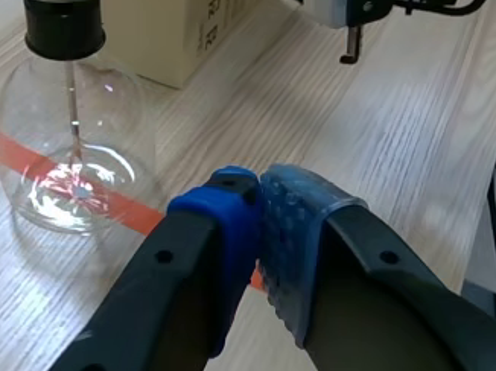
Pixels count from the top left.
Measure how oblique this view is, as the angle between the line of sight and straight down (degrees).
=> 42°
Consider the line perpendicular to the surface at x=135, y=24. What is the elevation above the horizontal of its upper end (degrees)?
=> 1°
